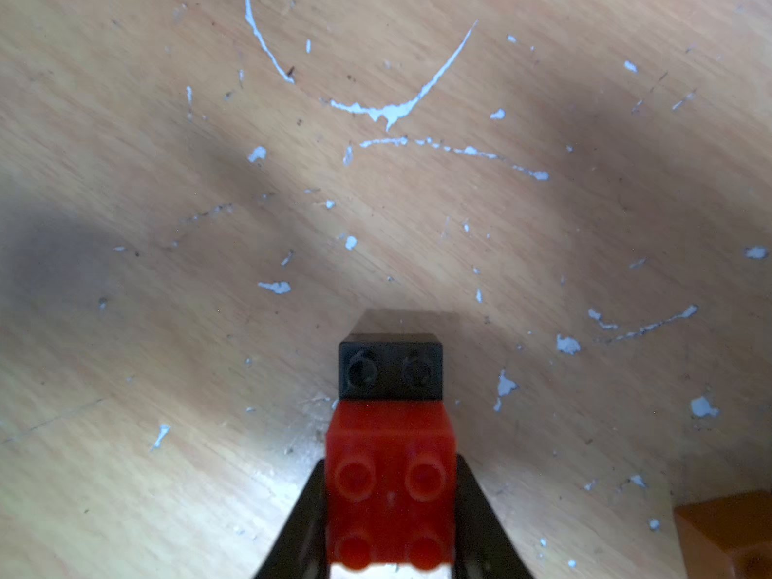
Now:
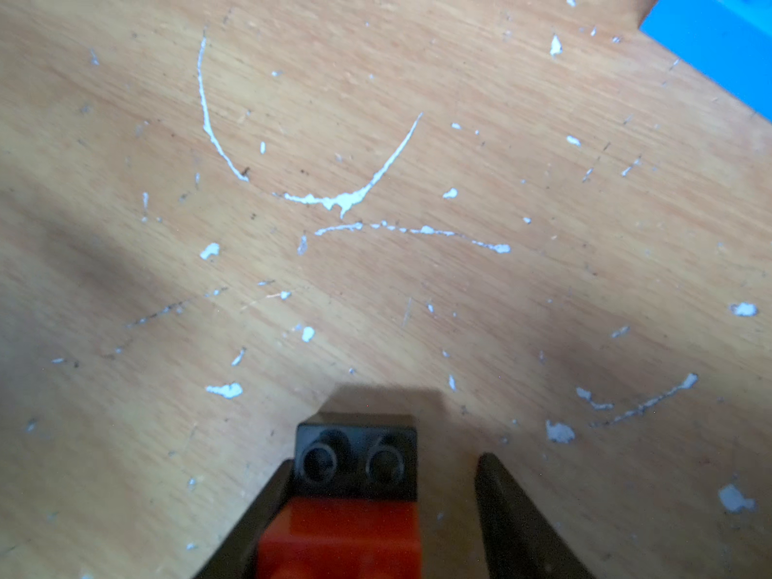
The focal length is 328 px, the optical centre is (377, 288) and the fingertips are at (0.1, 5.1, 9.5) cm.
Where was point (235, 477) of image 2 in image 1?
[285, 359]
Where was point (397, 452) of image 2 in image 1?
[427, 362]
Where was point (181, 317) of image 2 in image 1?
[231, 217]
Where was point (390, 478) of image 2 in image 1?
[421, 382]
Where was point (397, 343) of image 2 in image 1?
[432, 257]
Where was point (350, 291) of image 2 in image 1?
[392, 206]
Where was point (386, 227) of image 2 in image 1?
[431, 145]
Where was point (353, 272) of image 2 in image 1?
[395, 187]
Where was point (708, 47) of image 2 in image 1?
out of view
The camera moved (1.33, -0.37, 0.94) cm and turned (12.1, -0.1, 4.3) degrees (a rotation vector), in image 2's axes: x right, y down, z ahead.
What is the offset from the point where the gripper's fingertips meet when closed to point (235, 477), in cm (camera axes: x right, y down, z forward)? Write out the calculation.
In image 1: (285, 359)
Lens distortion: small
Corrected for the turn = (285, 359) rotated by (-12.1, 0.1, -4.3) degrees = (287, 444)
Parallax in x = 287 - 235 = 52 px
Pixels from centre = 287 - 377 = -90 px
Depth = (focal length * move right - pixels from centre * move ahead) / parallax = (328 * 1.33 - (-90) * 0.94) / 52 = (436.24 - (-84.6)) / 52 = 520.84 / 52 = 10.0 cm
Right of the camera ~ -4.4 cm
Down from the camera ~ 5.4 cm
Offset = (right, down, depth) - fingertips = (-4.4, 5.4, 10.0) - (0.1, 5.1, 9.5) = (-4.5, 0.3, 0.5) cm
Between the fingers? maybe
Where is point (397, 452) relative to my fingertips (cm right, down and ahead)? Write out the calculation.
In image 1: (427, 362)
Lens distortion: small
Corrected for the turn = (427, 362) rotated by (-12.1, 0.1, -4.3) degrees = (440, 435)
Parallax in x = 440 - 397 = 43 px
Pixels from centre = 440 - 377 = 63 px
Depth = (focal length * move right - pixels from centre * move ahead) / parallax = (328 * 1.33 - 63 * 0.94) / 43 = (436.24 - 59.22) / 43 = 377.02 / 43 = 8.8 cm
Right of the camera ~ 0.5 cm
Down from the camera ~ 4.1 cm
Offset = (right, down, depth) - fingertips = (0.5, 4.1, 8.8) - (0.1, 5.1, 9.5) = (0.4, -1.0, -0.7) cm
Between the fingers? maybe
